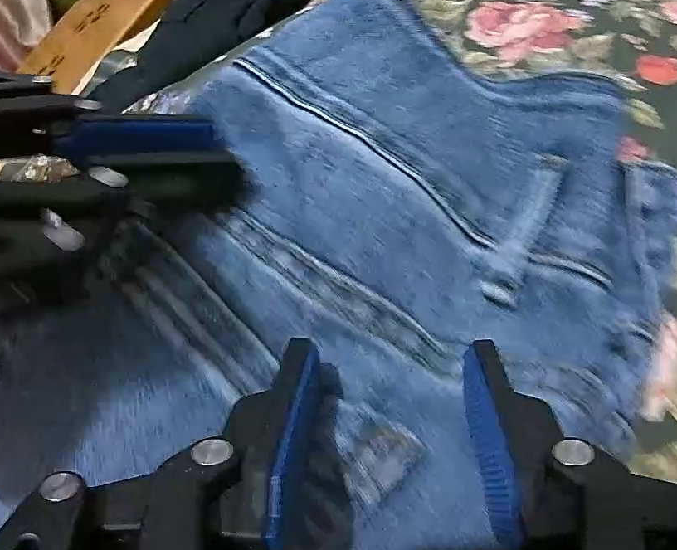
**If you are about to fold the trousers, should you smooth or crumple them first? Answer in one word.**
Smooth

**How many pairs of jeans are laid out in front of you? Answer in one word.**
One

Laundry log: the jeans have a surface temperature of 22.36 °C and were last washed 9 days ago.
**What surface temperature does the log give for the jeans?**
22.36 °C

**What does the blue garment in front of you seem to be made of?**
Denim fabric

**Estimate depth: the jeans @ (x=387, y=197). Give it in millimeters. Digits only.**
152

